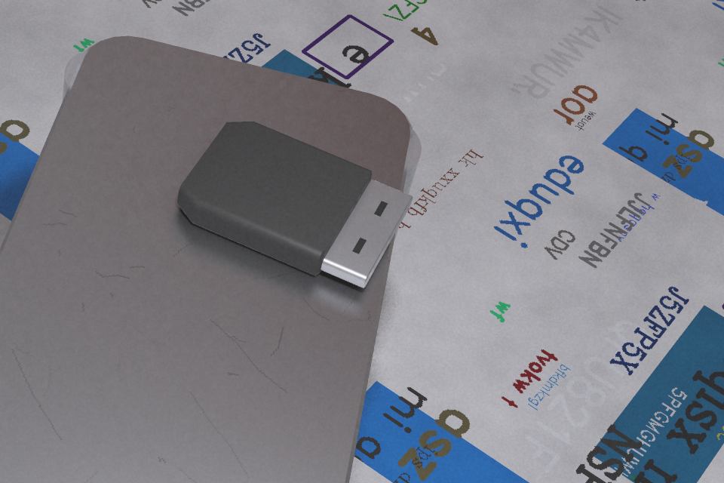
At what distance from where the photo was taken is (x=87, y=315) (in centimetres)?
38.4

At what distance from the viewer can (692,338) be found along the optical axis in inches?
25.54

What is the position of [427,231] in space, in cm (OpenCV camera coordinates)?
(2.7, -0.4, 66.2)

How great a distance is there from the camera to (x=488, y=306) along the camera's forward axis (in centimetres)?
64.0

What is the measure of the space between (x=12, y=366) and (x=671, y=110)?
1.454ft

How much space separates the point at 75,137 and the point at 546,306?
27.1 centimetres

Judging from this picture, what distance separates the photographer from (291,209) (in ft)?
1.34

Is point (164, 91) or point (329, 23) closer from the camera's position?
point (164, 91)

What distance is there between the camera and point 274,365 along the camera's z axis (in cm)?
38.5

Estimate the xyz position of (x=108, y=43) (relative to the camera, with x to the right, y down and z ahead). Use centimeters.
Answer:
(-7.0, -5.5, 45.1)

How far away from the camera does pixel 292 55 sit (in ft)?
2.36

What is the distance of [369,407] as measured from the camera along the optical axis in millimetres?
594

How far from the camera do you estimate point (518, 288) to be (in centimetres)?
64.9

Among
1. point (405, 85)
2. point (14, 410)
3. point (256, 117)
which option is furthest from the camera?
point (405, 85)

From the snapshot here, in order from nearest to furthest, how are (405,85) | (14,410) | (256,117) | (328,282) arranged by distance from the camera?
(14,410)
(328,282)
(256,117)
(405,85)

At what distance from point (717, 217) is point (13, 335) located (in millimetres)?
400

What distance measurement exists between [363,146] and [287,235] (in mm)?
51

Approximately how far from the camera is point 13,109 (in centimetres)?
66.4

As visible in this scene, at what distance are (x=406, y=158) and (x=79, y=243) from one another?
9.4cm

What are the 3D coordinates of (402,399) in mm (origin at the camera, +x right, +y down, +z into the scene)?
(15, 58, 599)

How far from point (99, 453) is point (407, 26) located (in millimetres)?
425

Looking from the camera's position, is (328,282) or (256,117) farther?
(256,117)

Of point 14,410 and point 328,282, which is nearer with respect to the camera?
point 14,410
